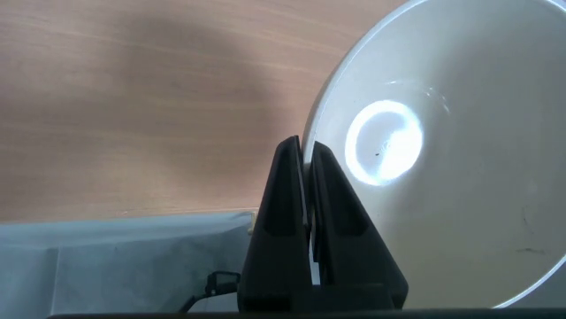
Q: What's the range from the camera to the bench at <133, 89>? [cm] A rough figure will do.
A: About 25 centimeters.
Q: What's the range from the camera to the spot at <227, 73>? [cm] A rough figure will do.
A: About 28 centimeters.
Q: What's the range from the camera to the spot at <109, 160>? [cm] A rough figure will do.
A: About 23 centimeters.
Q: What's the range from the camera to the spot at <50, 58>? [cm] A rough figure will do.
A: About 23 centimeters.
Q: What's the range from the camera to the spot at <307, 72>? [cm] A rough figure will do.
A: About 32 centimeters.
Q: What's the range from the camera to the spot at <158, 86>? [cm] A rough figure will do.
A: About 26 centimeters.
